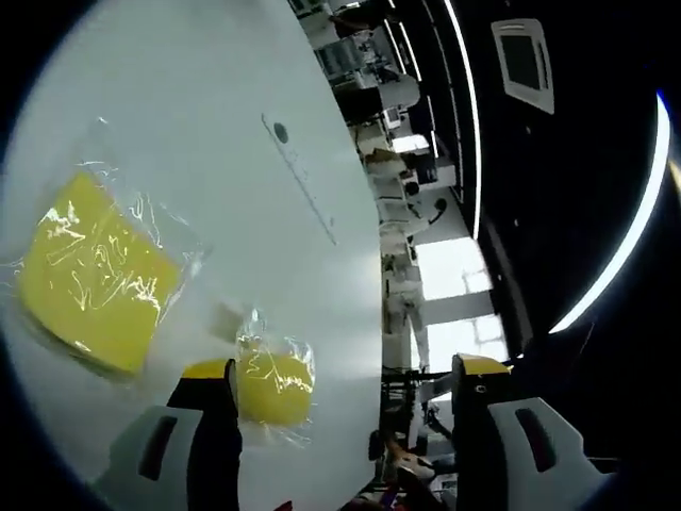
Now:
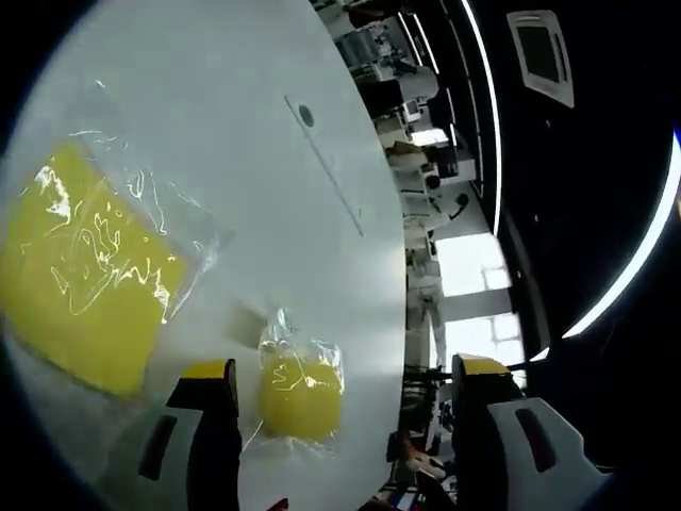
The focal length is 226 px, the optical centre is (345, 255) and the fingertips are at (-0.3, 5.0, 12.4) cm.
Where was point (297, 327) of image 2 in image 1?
[271, 325]
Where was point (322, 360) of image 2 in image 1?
[293, 355]
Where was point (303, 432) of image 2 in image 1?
[277, 420]
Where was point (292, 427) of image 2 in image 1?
[266, 414]
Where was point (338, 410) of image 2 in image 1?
[312, 403]
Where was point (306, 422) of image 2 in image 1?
[280, 410]
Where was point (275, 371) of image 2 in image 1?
[249, 361]
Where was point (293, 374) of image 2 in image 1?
[265, 365]
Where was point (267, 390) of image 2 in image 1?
[242, 378]
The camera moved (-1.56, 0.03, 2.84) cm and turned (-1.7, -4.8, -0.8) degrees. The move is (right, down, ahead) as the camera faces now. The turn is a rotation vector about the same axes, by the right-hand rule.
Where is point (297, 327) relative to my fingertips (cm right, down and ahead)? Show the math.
In image 1: (271, 325)
Lens distortion: too large to triangulate
Depth by eye: about 21.4 cm
Right of the camera: about -4.7 cm
Down from the camera: about 7.1 cm
Offset = (right, down, depth) - fingertips = (-4.7, 7.1, 21.4) - (-0.3, 5.0, 12.4) = (-4.4, 2.1, 9.0) cm
Between the fingers? no
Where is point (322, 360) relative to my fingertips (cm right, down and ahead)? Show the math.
In image 1: (293, 355)
Lens distortion: too large to triangulate
Depth by eye: about 18.6 cm
Right of the camera: about -2.0 cm
Down from the camera: about 9.4 cm
Offset = (right, down, depth) - fingertips = (-2.0, 9.4, 18.6) - (-0.3, 5.0, 12.4) = (-1.7, 4.4, 6.2) cm
Between the fingers? no
